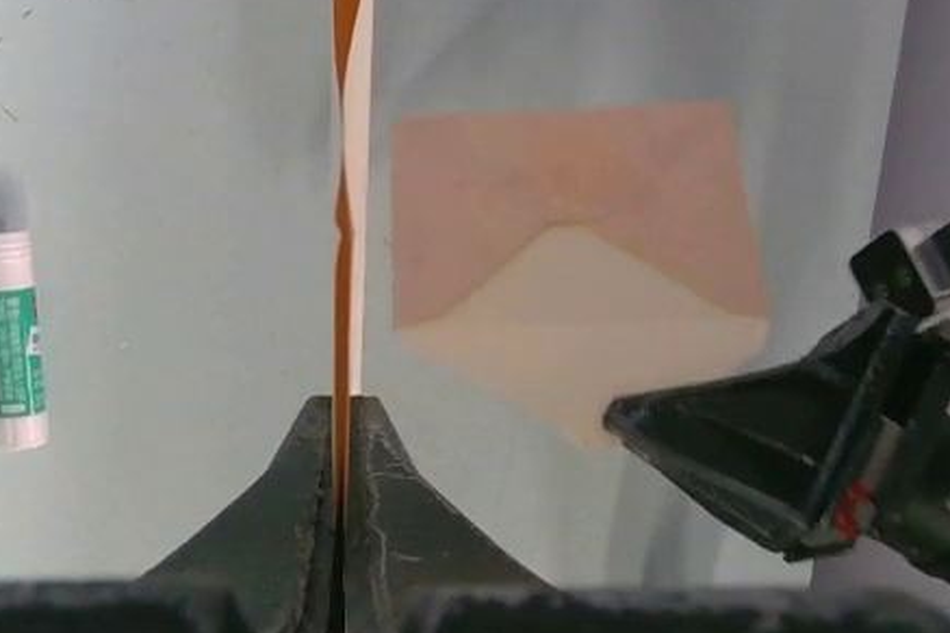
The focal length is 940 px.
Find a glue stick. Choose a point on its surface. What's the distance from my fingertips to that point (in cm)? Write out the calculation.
Where the fingertips would meet: pixel (346, 418), depth ≈ 14.9 cm
Glue stick: pixel (1, 248), depth ≈ 33.5 cm
Forward = object depth − fingertip depth = 33.5 − 14.9 = 18.6 cm
Right of the fingertips ≈ -12.6 cm
Down from the fingertips ≈ -3.7 cm
Total distance = √(forward² + right² + down²) = √(18.6² + (-12.6)² + (-3.7)²) = 22.8 cm
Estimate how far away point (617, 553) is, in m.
0.624
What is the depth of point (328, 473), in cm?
10.9
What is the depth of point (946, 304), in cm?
37.7
